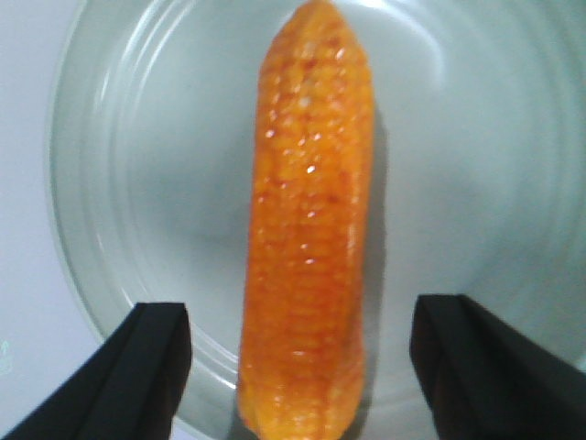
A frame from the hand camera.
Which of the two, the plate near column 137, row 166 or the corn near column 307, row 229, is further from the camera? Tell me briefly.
the plate
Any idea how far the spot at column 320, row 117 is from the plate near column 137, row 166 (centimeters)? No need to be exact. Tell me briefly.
That's roughly 9 centimeters.
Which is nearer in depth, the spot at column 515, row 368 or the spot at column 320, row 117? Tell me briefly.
That's the spot at column 515, row 368.
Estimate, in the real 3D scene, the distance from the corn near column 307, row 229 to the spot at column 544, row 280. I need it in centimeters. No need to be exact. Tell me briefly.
roughly 8 centimeters
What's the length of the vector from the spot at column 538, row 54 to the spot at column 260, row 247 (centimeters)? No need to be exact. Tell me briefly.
Just about 10 centimeters.
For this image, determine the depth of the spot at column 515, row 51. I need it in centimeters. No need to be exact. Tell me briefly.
Estimated at 14 centimeters.
